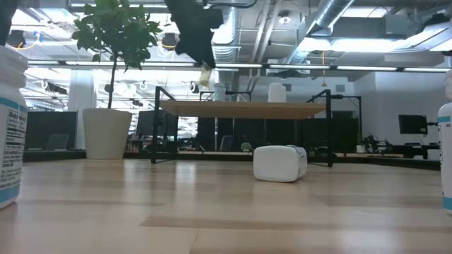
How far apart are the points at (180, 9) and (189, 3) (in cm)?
2.6
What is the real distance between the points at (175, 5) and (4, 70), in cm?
33.8
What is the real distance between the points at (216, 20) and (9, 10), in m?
0.37
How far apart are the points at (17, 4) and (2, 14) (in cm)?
4.7
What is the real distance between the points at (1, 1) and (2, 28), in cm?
4.5
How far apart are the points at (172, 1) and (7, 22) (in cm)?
30.1
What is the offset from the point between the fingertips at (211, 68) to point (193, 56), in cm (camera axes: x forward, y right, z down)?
-0.5, -4.4, -2.9
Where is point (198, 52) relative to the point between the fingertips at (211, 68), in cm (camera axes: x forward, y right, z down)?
-3.7, -2.6, -2.7
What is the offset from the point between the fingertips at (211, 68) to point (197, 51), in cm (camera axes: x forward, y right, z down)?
-3.8, -2.9, -3.0
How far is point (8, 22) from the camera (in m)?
0.41
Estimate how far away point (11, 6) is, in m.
0.41
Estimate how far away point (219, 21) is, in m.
0.46
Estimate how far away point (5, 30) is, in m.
0.41
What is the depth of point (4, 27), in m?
0.41
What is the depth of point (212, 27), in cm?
57.2
